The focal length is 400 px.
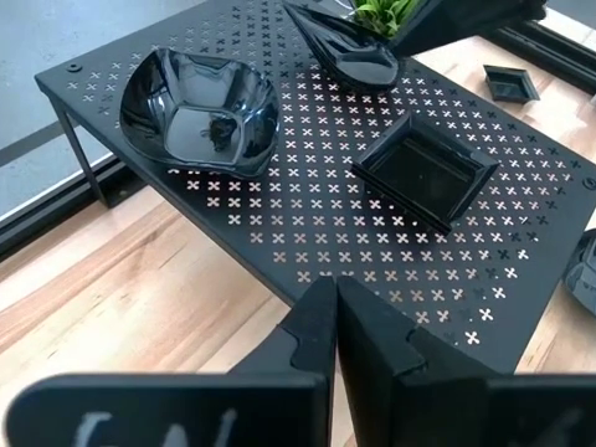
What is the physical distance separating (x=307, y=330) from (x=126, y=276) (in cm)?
29.7

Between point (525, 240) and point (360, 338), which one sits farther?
point (525, 240)

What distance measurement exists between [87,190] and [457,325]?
32.0 cm

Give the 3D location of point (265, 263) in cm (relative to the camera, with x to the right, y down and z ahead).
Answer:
(-1.6, 2.0, 20.1)

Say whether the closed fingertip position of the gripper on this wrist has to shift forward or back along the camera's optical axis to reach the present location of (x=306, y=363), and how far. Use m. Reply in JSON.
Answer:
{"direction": "back", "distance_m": 0.048}

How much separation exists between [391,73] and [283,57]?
0.08m

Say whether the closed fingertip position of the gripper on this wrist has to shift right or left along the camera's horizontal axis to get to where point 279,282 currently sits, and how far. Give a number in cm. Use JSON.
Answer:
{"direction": "left", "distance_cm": 2.0}

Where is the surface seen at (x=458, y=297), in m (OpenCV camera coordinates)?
(0.082, 0.038, 0.203)

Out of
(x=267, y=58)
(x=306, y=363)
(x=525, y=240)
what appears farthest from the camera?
(x=267, y=58)

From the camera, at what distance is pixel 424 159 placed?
238 mm

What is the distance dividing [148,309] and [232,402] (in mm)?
310

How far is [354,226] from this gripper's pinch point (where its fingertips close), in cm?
11.4

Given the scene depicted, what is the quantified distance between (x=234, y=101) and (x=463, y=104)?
6.52 inches

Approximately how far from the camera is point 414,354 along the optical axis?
2.48 inches

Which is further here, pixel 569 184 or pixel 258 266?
pixel 569 184

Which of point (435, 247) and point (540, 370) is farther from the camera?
point (540, 370)

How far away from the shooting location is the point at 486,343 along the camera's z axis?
191 millimetres

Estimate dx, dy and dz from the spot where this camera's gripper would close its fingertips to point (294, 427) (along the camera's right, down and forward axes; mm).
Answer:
(-11, -2, -74)

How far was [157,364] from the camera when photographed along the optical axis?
296mm

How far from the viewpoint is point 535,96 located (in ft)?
1.70

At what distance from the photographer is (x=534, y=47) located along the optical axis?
571mm

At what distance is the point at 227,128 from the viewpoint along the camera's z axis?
0.23 m

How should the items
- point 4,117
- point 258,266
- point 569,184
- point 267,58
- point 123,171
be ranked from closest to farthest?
point 258,266, point 569,184, point 267,58, point 123,171, point 4,117

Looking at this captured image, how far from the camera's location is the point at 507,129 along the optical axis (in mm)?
280

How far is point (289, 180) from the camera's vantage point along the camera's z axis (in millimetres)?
233

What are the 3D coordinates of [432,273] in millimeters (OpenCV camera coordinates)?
(70, 26, 209)

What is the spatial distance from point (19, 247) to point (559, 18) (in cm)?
81.4
